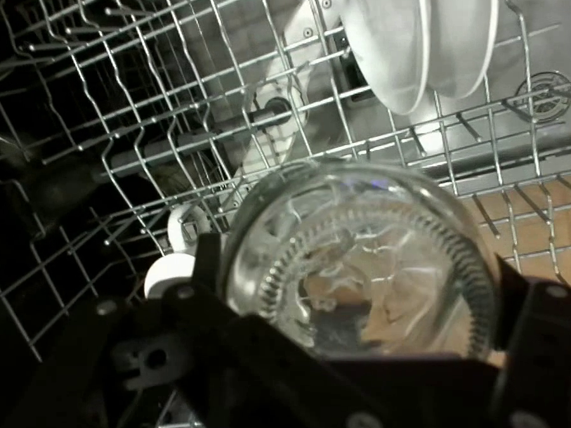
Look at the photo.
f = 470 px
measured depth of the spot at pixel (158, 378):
4 inches
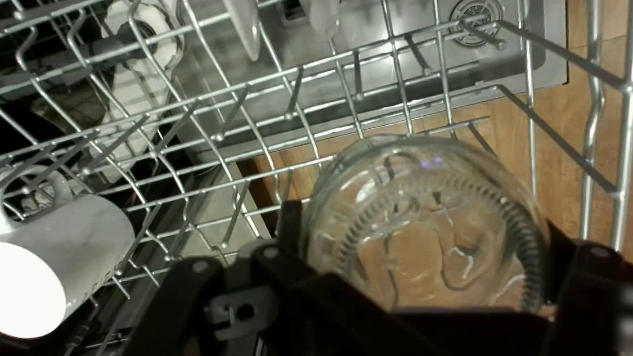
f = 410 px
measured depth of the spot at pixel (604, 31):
32 inches
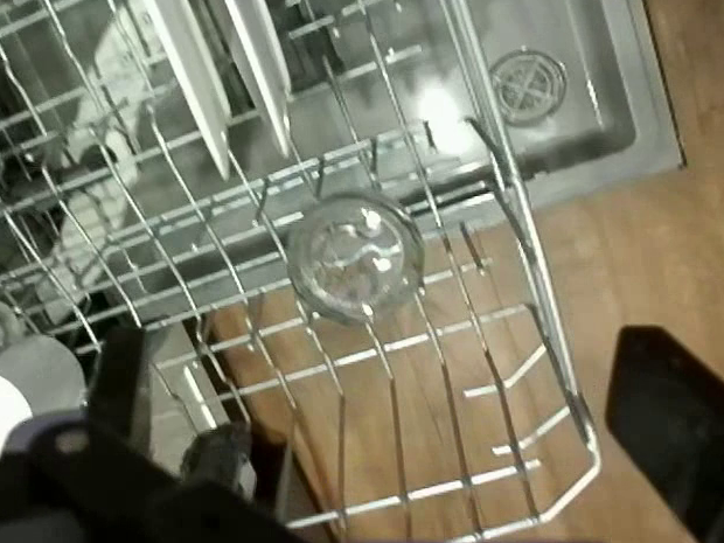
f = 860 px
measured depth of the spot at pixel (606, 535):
58 inches
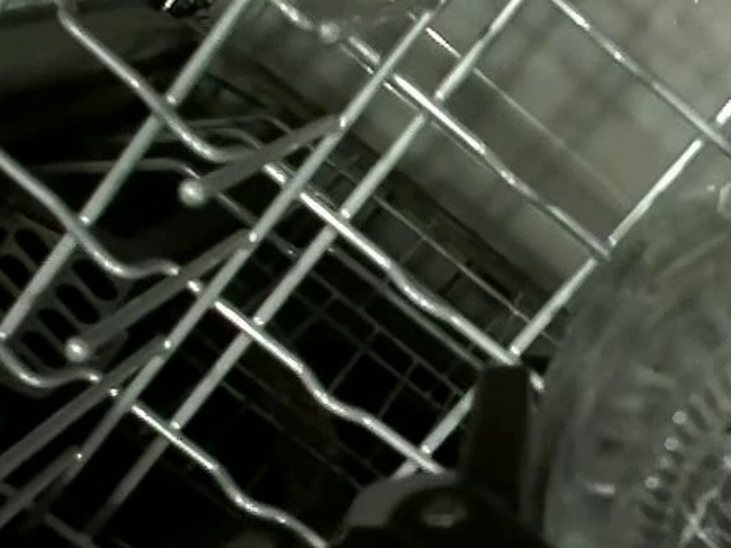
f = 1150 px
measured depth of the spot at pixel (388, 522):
5 inches
